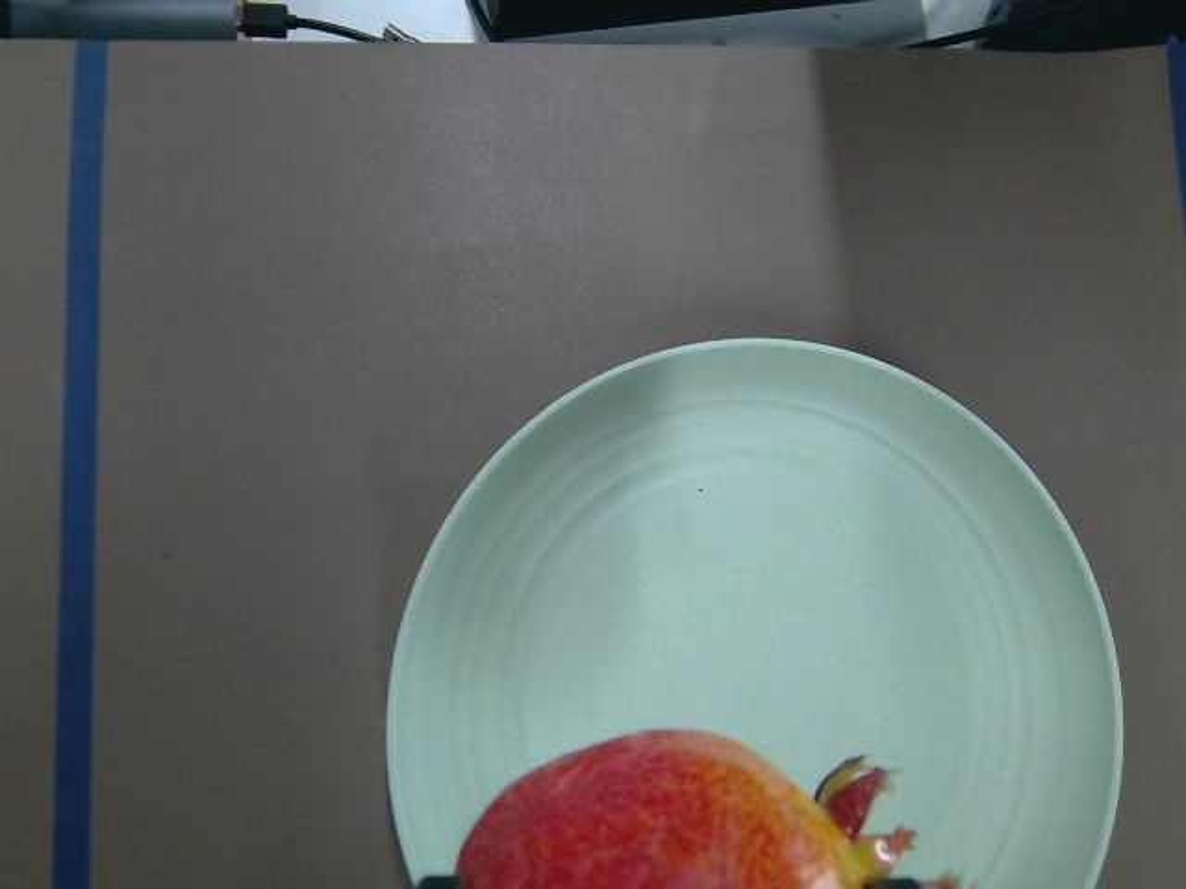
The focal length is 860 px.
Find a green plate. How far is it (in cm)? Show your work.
Position in the image: (764, 541)
Endpoints: (408, 606), (1105, 617)
Size in pixels = √((1105 − 408)² + (617 − 606)²) = 697 px
Real size ≈ 22.6 cm
Distance from the camera = focal length × real size / size in pixels = 860 × 22.6 / 697 = 27.9 cm
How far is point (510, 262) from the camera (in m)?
0.298
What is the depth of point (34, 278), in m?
0.274
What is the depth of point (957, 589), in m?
0.295
